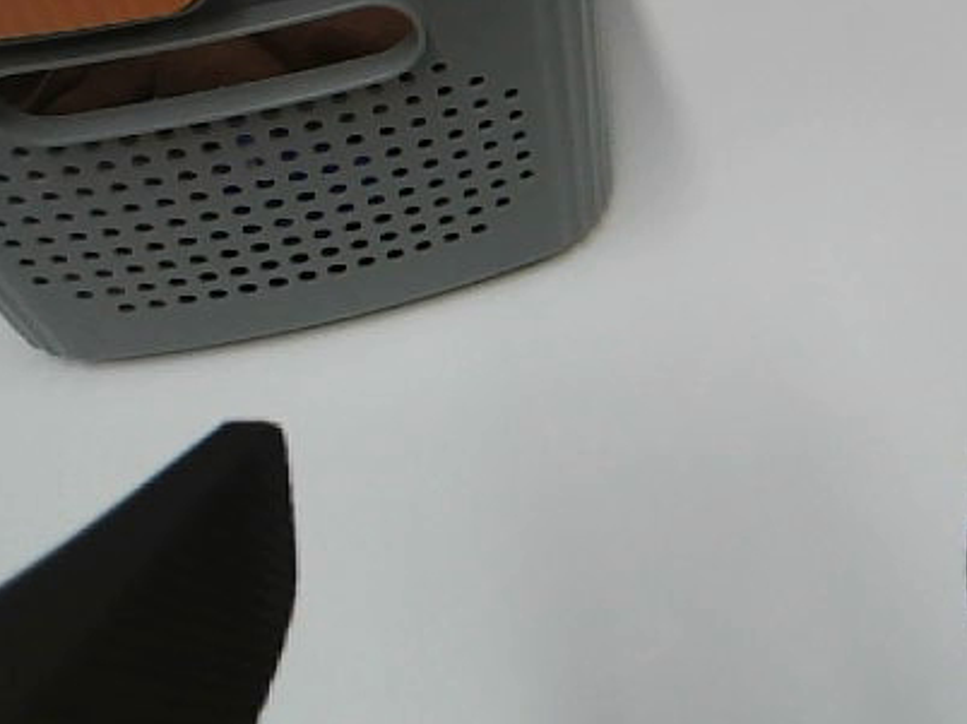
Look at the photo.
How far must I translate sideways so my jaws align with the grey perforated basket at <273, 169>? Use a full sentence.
Seen from the wrist camera, the grey perforated basket at <273, 169> is offset from the fingertips by 10.7 cm to the left.
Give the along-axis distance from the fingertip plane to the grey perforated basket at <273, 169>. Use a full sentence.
Along where the gripper points, the separation between its tips and the grey perforated basket at <273, 169> is 24.6 cm.
